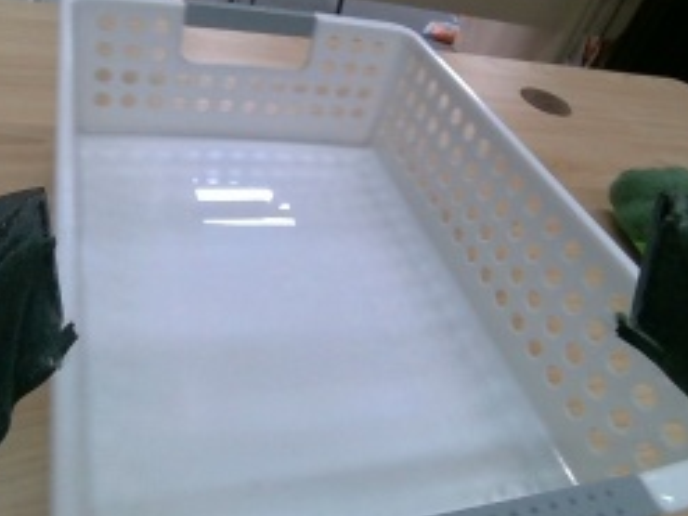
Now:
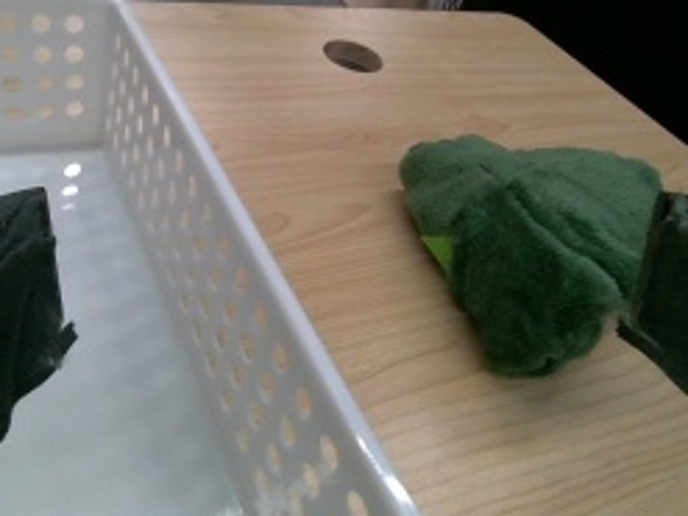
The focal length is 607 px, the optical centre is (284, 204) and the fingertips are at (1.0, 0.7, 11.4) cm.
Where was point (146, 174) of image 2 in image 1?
[433, 166]
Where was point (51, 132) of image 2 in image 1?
[337, 130]
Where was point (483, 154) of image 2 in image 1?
out of view
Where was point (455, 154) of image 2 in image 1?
[668, 178]
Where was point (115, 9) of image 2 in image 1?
[412, 41]
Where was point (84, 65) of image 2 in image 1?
[376, 80]
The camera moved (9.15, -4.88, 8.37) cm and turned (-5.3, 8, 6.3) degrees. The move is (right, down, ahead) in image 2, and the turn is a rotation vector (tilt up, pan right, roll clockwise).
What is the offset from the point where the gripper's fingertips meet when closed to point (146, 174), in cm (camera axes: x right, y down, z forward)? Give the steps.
Match in image 1: (433, 166)
Lens distortion: small
Without the rotation = (433, 166) rotated by (5.3, -8, -6.3) degrees = (339, 99)
Disparity in x = 339 − 146 = 193 px
Pixels from centre = 339 − 284 = 55 px
Depth = (focal length × move right − pixels from centre × move ahead) / disparity = (607 × 9.15 − 55 × 8.37) / 193 = (5554.05 − 460.35) / 193 = 5093.7 / 193 = 26.4 cm
Right of the camera = (x − centre x) × depth / focal length = (146 − 284) × 26.4 / 607 = -6.0 cm
Down from the camera = (y − centre y) × depth / focal length = (174 − 204) × 26.4 / 607 = -1.3 cm
Offset = (right, down, depth) − fingertips = (-6.0, -1.3, 26.4) − (1.0, 0.7, 11.4) = (-7.0, -2.0, 15.0) cm
Would the fingertips close on that exact spot? no
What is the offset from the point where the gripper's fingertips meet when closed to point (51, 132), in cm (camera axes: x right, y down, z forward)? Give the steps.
Match in image 1: (337, 130)
Lens distortion: small
Without the rotation = (337, 130) rotated by (5.3, -8, -6.3) degrees = (241, 72)
Disparity in x = 241 − 51 = 190 px
Pixels from centre = 241 − 284 = -43 px
Depth = (focal length × move right − pixels from centre × move ahead) / disparity = (607 × 9.15 − (-43) × 8.37) / 190 = (5554.05 − (-359.91)) / 190 = 5913.96 / 190 = 31.1 cm
Right of the camera = (x − centre x) × depth / focal length = (51 − 284) × 31.1 / 607 = -11.9 cm
Down from the camera = (y − centre y) × depth / focal length = (132 − 204) × 31.1 / 607 = -3.7 cm
Offset = (right, down, depth) − fingertips = (-11.9, -3.7, 31.1) − (1.0, 0.7, 11.4) = (-12.9, -4.4, 19.7) cm
Would the fingertips close on that exact spot? no
